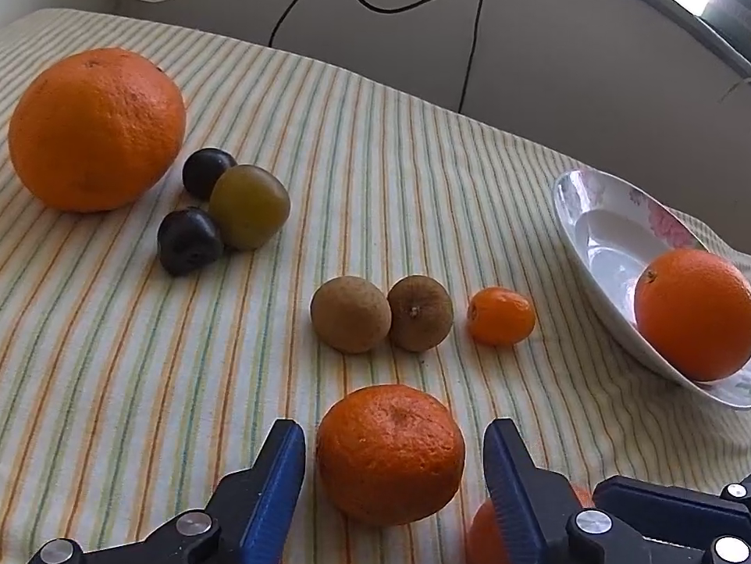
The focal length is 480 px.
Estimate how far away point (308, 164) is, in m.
0.227
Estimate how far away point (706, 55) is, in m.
0.448
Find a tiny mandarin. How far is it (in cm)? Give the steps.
Pixel: (502, 318)
Opposite edges: (497, 347), (506, 288)
Span in pixels = √((506 - 497)² + (347 - 288)²) = 60 px
Real span ≈ 2.4 cm
Distance = focal length · real span / span in pixels = 480 · 2.4 / 60 = 19.2 cm
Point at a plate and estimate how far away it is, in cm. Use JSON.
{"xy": [604, 241], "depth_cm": 27.9}
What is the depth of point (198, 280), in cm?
16.1
